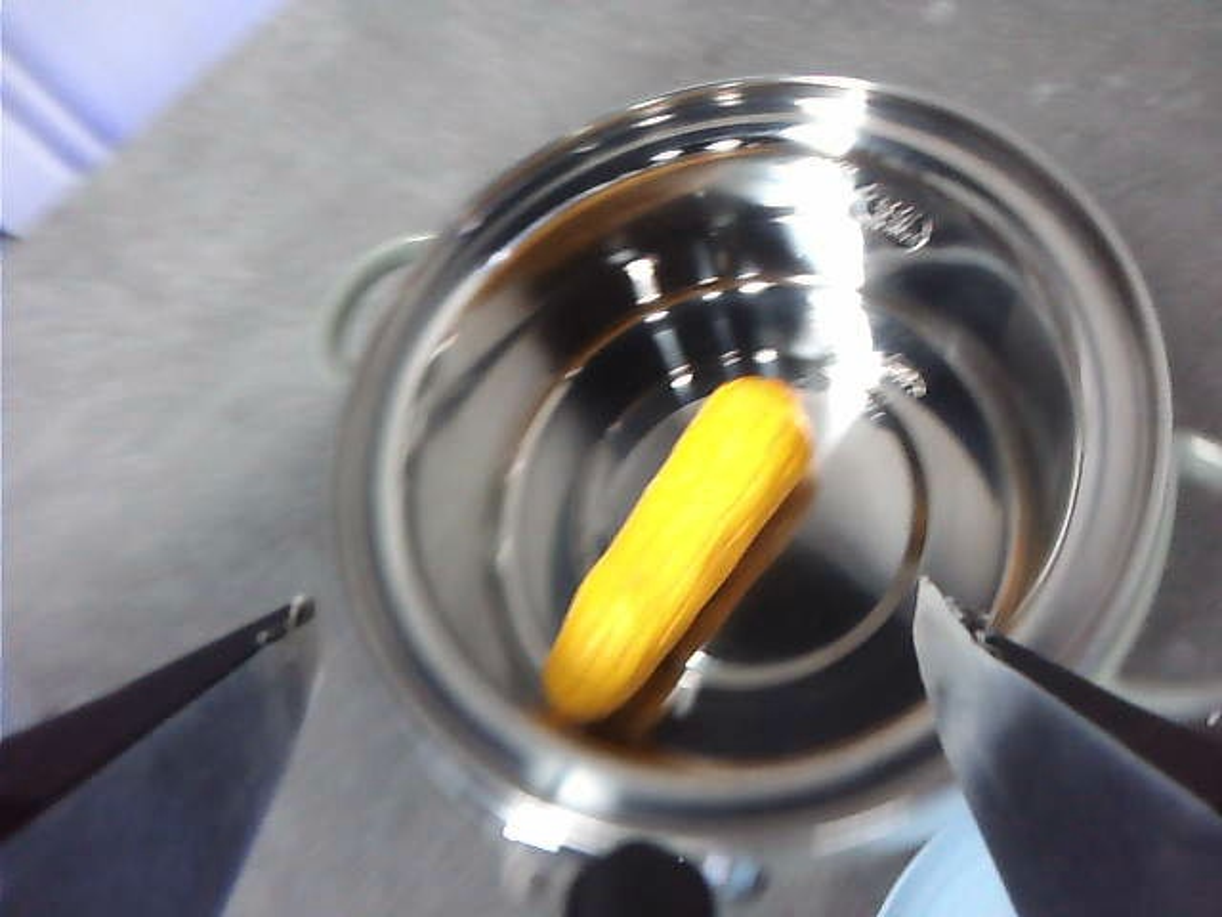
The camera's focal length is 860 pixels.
* **width of the corn near (736, 463):** 4 cm.
* **the corn near (736, 463) tip-to-tip length:** 13 cm.
